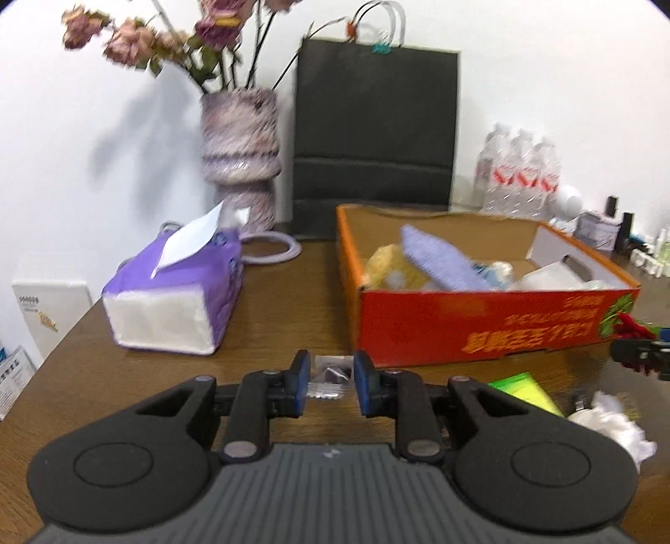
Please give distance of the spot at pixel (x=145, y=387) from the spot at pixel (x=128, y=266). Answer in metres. The distance is about 0.106 m.
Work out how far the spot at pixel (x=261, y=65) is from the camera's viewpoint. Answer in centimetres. Roughly 46.8 cm from the viewpoint.
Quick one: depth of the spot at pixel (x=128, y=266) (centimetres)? Roughly 23.3 cm.
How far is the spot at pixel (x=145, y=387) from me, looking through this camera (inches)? Looks like 8.1 in.
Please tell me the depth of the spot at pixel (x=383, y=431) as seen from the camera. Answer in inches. Close to 7.3 in.
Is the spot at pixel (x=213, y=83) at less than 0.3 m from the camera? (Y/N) N
